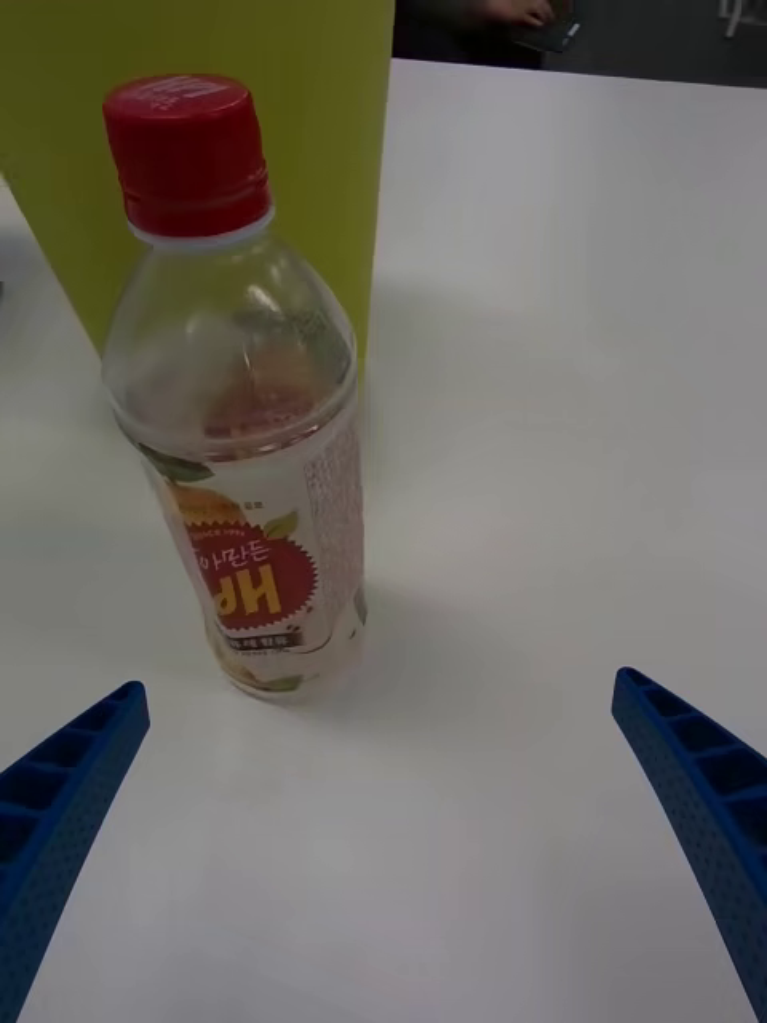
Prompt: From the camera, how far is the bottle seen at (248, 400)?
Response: 0.148 m

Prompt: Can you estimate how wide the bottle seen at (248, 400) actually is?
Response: 0.063 m

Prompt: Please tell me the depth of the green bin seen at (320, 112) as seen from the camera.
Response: 0.246 m

